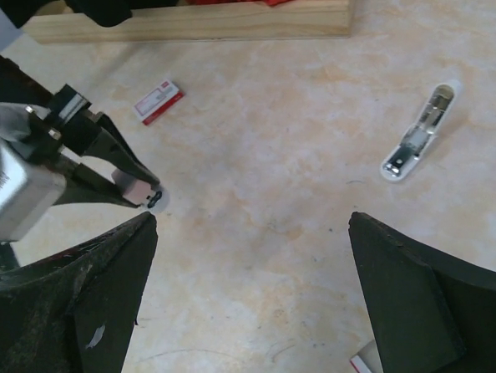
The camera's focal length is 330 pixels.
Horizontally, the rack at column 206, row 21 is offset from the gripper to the left.
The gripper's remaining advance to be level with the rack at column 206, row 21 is 38.3cm.
